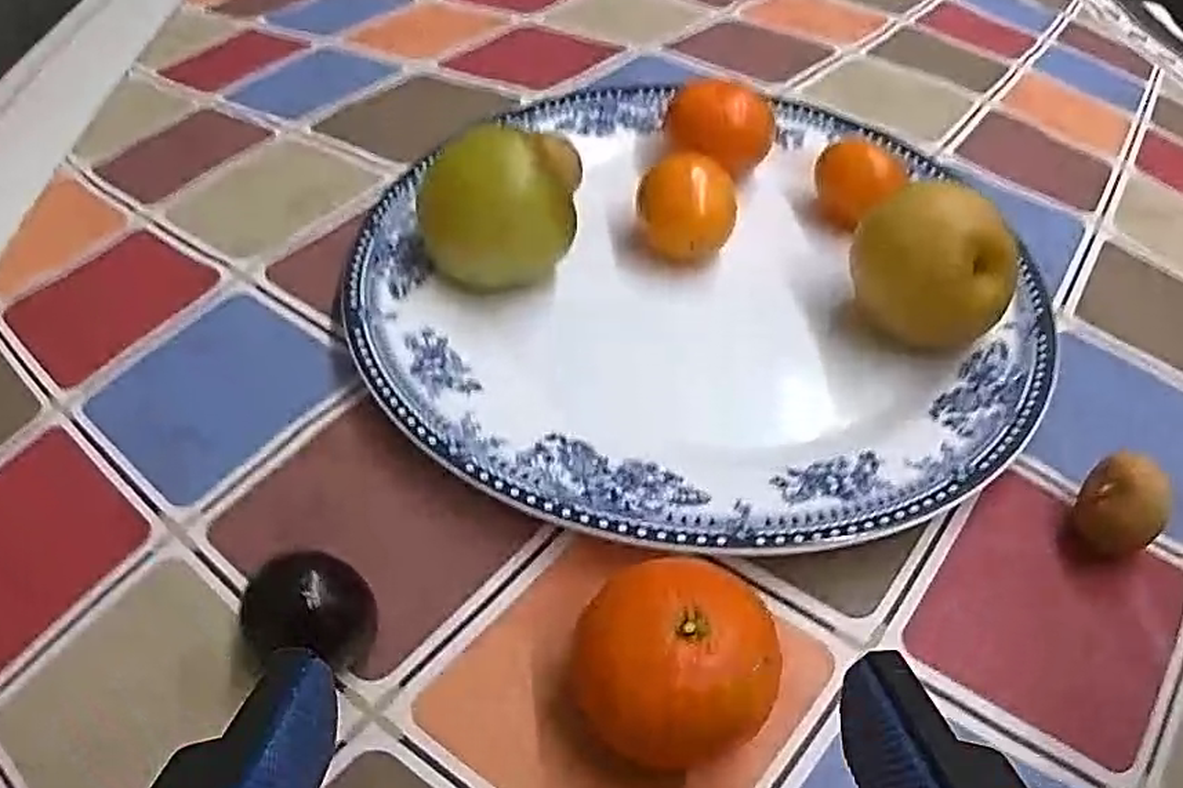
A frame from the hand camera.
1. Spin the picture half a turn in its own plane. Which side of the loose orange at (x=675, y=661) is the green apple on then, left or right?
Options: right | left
right
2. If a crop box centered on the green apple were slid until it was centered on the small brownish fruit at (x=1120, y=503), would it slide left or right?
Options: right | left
right
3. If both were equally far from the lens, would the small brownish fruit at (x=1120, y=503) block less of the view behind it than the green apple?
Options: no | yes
yes
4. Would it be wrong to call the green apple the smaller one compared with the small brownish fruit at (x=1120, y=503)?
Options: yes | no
yes
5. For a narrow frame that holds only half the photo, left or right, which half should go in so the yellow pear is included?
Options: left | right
right
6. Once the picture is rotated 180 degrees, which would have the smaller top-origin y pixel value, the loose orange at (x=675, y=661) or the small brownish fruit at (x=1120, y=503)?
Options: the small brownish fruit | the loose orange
the loose orange
